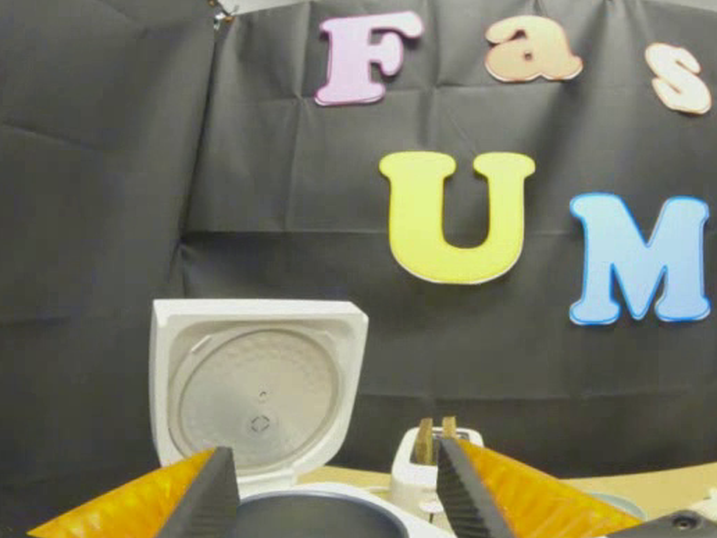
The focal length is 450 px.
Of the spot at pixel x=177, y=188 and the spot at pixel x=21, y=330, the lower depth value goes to the spot at pixel x=21, y=330.
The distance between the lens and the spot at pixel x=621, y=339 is 87.3 cm.
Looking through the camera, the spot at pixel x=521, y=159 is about 97.2 cm away.
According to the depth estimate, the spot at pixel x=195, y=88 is 119.4 cm from the camera.
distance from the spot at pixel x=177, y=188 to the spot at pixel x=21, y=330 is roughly 62.8 cm
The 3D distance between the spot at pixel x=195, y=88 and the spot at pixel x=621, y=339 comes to 140.6 cm.
